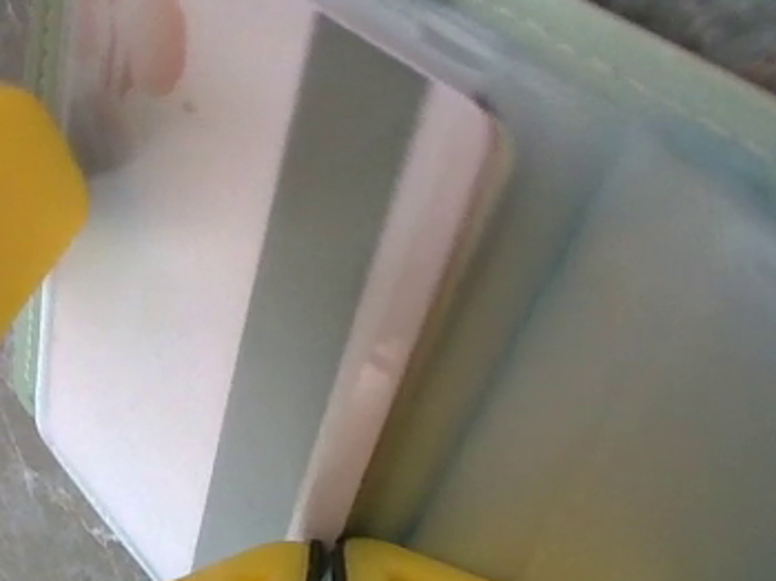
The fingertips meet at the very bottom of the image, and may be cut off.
Tell me the gap between the fingertips and the sage-green two-panel card holder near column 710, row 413.
Roughly 2 inches

